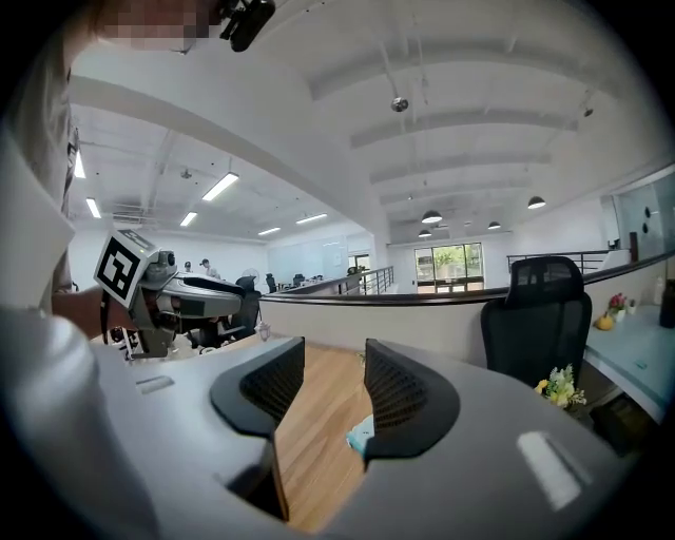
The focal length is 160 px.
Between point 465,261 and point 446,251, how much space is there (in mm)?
927

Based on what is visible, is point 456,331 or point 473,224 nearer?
point 456,331

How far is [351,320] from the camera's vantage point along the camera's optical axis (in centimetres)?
77.8

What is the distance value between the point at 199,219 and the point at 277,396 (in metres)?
6.812

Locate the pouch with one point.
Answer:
(361, 430)

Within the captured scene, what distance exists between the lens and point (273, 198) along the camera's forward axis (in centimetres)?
483.5

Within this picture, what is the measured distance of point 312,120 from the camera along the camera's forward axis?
182.0 centimetres

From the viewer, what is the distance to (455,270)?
227.47 inches

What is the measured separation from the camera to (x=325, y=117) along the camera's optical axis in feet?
7.144

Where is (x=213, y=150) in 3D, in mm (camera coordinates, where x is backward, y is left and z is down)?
(-2222, 2404, -2192)

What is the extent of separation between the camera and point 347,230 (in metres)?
5.739

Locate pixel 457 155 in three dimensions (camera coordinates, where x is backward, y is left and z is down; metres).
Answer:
(-3.015, -3.034, -2.740)

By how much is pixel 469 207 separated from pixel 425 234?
2.267 meters

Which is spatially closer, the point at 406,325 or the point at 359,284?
the point at 406,325

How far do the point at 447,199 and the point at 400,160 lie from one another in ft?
9.868

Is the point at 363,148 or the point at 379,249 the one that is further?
the point at 379,249

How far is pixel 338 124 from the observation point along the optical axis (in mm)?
2389

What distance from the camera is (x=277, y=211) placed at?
5846 millimetres
